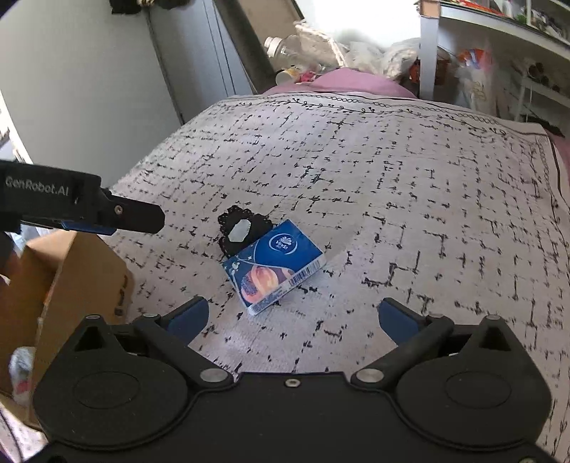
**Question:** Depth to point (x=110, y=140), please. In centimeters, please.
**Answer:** 110.7

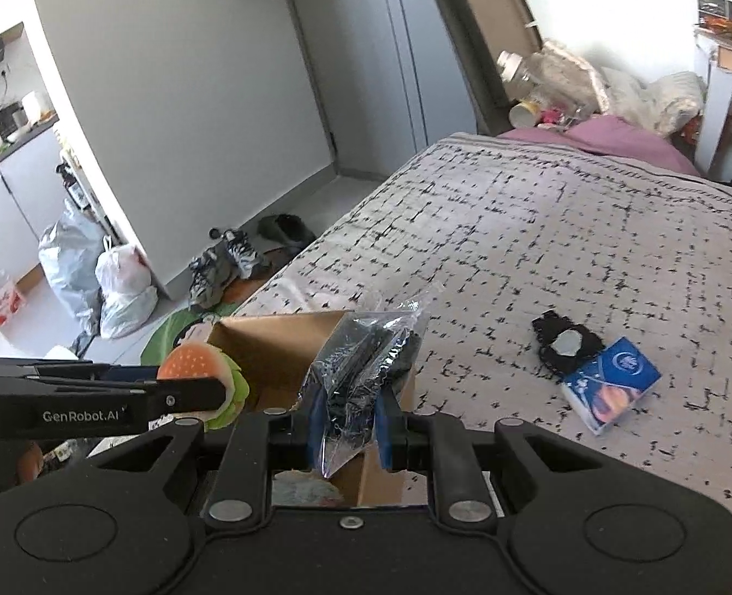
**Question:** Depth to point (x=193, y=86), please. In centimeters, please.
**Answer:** 114.8

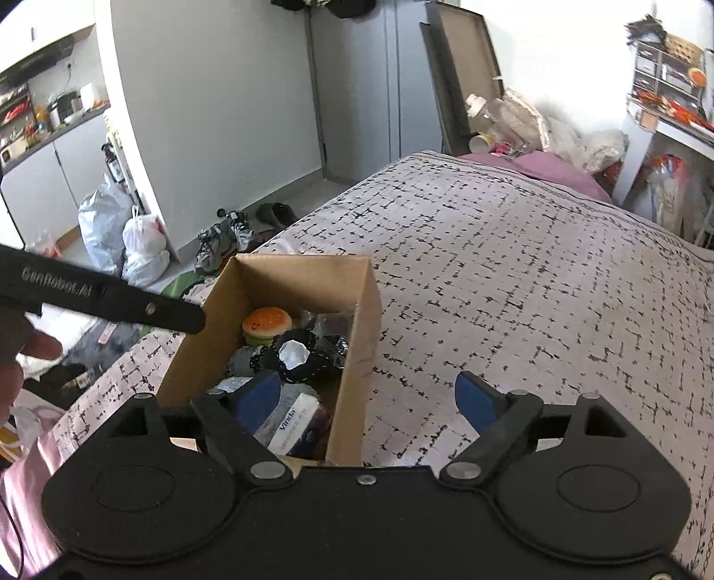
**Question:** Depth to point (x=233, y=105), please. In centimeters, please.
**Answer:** 116.9

